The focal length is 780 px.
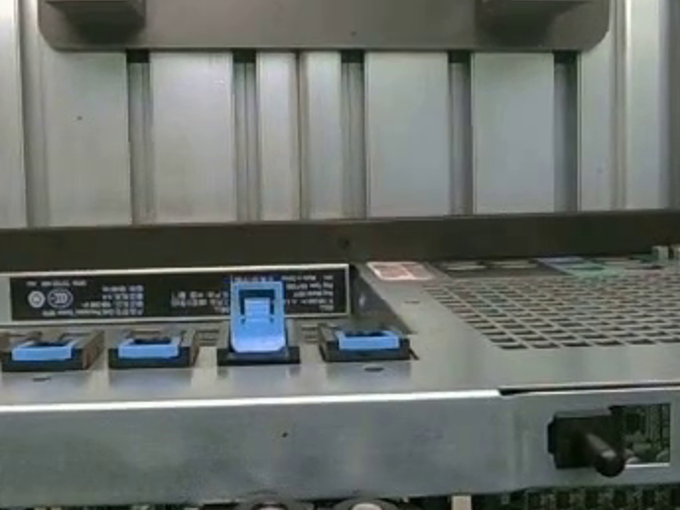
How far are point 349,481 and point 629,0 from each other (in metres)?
0.244

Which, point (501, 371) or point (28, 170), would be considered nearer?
point (501, 371)

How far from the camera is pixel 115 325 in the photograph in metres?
0.272

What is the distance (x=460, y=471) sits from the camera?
13.1cm

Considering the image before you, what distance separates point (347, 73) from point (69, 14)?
10.6 cm

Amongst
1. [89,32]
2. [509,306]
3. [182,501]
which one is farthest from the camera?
[89,32]

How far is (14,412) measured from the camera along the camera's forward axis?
0.123 meters

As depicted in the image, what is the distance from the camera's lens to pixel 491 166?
30.4cm

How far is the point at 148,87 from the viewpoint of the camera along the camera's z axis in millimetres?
290

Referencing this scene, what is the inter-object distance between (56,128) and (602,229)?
0.206m

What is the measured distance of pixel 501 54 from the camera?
0.300 meters

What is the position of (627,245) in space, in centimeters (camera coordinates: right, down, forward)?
(10.3, -0.4, 29.2)

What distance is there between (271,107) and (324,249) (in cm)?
5.9

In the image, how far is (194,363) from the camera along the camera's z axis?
14.9 cm

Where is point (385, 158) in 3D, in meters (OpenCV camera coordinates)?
(0.017, -0.037, 0.299)

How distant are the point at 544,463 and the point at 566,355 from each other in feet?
0.085

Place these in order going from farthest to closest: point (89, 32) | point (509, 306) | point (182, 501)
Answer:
point (89, 32) → point (509, 306) → point (182, 501)

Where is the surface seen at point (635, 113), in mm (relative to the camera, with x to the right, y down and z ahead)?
(112, -55, 307)

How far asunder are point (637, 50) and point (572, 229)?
0.077m

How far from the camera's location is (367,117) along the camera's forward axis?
29.7cm

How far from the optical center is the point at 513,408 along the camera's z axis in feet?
0.431
